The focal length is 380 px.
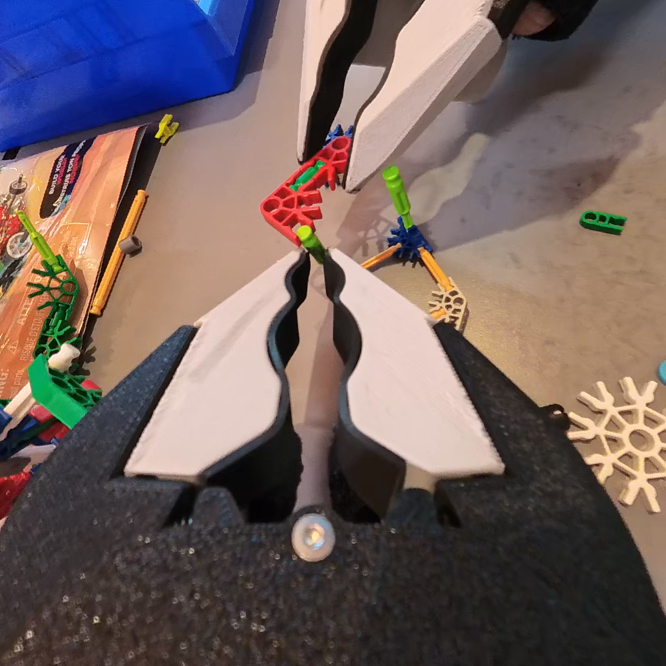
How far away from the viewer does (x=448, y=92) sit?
11.1 cm

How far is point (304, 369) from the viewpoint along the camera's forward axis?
0.564 ft

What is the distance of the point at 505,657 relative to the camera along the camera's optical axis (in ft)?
0.151

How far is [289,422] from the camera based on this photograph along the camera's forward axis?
81 mm

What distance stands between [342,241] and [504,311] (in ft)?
0.263

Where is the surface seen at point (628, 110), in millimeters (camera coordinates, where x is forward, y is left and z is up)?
(159, -128, 97)

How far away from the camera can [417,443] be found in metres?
0.071

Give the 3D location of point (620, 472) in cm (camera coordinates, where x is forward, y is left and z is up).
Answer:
(12.8, -9.0, -4.2)

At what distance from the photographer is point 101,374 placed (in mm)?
208

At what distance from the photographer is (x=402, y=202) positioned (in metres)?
0.148

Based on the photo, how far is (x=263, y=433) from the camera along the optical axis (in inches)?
2.79

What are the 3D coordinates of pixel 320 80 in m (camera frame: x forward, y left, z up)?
(0.125, 0.004, 0.089)

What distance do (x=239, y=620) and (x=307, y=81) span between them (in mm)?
147

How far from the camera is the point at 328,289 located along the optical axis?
129mm

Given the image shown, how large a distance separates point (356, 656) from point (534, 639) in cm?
2.0

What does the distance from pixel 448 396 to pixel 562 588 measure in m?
0.034
